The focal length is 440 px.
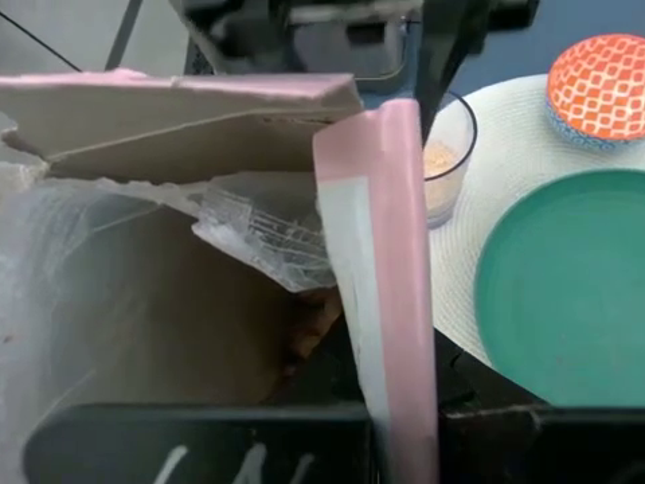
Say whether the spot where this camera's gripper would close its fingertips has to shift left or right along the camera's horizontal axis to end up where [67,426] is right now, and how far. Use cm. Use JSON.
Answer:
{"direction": "left", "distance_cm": 3.4}

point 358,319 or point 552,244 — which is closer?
point 358,319

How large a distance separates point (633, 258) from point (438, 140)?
221 mm

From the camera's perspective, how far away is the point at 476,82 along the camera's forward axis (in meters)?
0.519

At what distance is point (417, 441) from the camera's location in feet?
0.198

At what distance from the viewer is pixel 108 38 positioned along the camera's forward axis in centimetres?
206.6

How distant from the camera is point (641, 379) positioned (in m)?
0.365

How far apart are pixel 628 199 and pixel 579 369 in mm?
173

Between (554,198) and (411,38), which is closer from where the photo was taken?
(554,198)

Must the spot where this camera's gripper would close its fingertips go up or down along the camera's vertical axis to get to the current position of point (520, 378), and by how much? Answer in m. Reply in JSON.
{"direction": "down", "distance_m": 0.101}

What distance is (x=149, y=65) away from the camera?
1933 millimetres

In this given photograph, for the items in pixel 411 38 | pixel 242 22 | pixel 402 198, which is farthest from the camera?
pixel 411 38

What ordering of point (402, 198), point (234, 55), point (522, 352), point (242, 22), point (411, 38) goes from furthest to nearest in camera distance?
point (411, 38) > point (522, 352) > point (234, 55) > point (242, 22) > point (402, 198)

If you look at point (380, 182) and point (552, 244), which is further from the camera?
point (552, 244)

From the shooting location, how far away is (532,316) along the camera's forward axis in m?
0.410

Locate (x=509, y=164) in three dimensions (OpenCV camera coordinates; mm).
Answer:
(207, -85, 473)

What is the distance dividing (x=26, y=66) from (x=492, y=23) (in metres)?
2.498

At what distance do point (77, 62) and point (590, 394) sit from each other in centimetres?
239.5

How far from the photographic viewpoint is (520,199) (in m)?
0.421

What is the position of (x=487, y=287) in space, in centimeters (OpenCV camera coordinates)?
(16.0, 4.4, 41.7)

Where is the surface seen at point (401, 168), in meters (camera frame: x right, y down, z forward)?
(0.011, -0.010, 0.061)

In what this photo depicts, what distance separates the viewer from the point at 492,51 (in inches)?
20.75

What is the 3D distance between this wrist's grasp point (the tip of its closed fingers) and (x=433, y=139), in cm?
32.9

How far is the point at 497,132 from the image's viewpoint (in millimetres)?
489

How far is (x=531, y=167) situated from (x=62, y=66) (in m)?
2.275

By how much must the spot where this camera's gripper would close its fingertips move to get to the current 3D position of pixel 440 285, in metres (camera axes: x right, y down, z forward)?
(0.110, 0.025, 0.341)

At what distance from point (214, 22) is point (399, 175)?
22.6 centimetres
